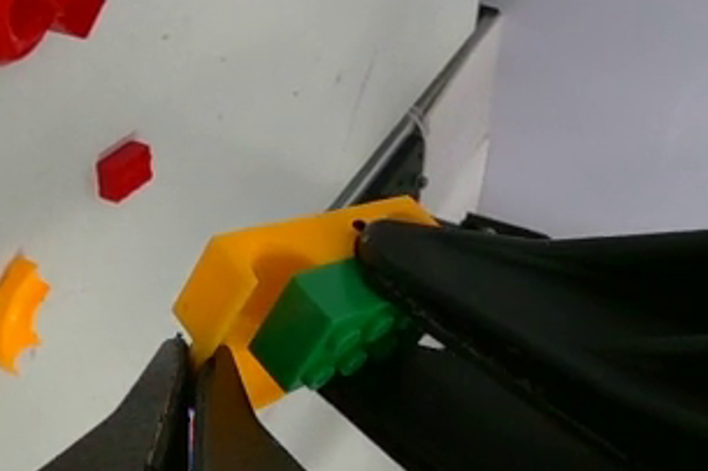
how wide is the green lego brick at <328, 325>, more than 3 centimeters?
nope
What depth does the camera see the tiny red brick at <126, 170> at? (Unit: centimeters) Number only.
36.1
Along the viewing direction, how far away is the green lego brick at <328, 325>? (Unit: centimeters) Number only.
12.4
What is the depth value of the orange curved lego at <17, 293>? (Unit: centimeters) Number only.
32.6
